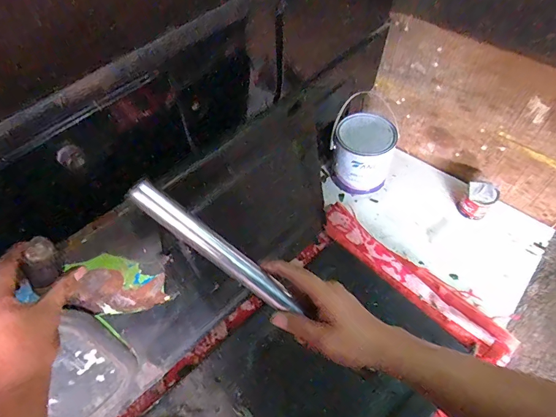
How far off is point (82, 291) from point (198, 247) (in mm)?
230

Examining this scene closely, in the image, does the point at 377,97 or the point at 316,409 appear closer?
the point at 316,409

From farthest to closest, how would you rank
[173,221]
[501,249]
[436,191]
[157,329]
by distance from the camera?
[436,191]
[501,249]
[157,329]
[173,221]

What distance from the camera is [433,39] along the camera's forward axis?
0.794m

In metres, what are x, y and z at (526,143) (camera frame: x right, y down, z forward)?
(0.534, -0.139, 0.797)

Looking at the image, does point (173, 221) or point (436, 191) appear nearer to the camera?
point (173, 221)

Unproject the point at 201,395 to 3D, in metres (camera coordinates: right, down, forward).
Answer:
(-0.137, 0.338, 0.671)

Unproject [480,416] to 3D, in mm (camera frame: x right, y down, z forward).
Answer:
(202, 207, 370)

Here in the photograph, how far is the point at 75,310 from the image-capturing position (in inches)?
18.88

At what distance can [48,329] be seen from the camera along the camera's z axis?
350 millimetres

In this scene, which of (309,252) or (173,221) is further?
(309,252)

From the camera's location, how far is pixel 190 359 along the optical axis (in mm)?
733

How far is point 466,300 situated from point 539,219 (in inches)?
11.79

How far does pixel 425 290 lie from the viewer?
0.779 m

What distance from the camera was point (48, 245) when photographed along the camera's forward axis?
13.37 inches

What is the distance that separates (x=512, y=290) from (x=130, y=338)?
758 mm

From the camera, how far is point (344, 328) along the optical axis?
1.206 feet

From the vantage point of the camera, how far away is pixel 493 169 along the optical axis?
2.913ft

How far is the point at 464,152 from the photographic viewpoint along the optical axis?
3.001 feet

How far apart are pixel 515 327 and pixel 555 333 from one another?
0.133m

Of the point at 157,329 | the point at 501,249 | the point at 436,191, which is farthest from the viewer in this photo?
the point at 436,191

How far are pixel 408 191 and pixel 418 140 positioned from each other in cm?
14.2

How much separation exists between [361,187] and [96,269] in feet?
2.238
